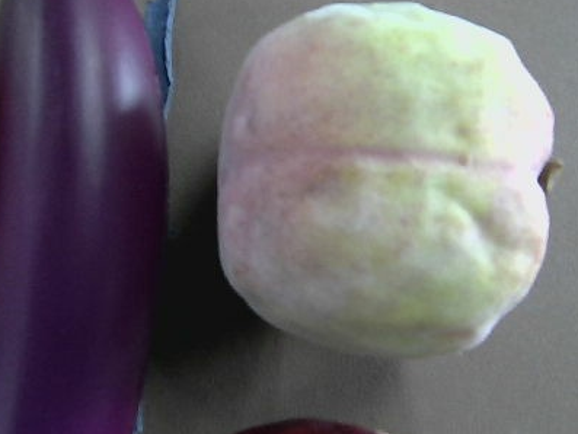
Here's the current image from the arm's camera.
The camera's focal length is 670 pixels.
Depth comparison between the spot at pixel (230, 420) and the spot at pixel (318, 112): which is farther?
Answer: The spot at pixel (230, 420).
What's the range from the camera to the spot at pixel (38, 428)?
Answer: 13.9 cm.
Of the spot at pixel (66, 28) and the spot at pixel (552, 316), which one is farther from the camera?
Answer: The spot at pixel (552, 316).
